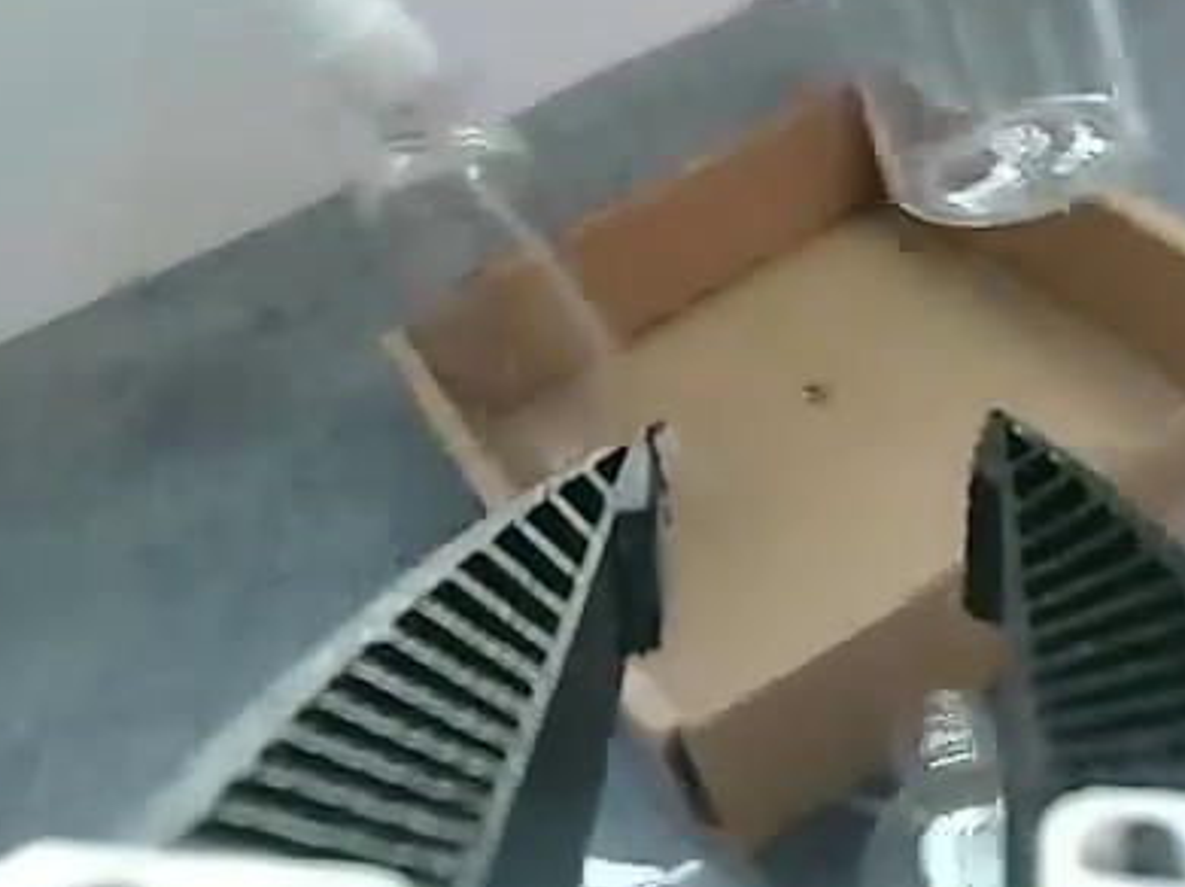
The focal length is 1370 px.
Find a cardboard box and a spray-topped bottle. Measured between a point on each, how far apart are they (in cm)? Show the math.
Cardboard box: at (827, 344), depth ≈ 35.8 cm
Spray-topped bottle: at (502, 329), depth ≈ 34.5 cm
Gap across the image ≈ 8.3 cm
Depth gap = 35.8 - 34.5 = 1.3 cm
Distance = sqrt(gap across the image^2 + depth gap^2) = sqrt(8.3^2 + 1.3^2) = 8.4 cm
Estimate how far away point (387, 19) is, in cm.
28.1
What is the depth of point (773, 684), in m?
0.232
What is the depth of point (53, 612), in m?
0.355
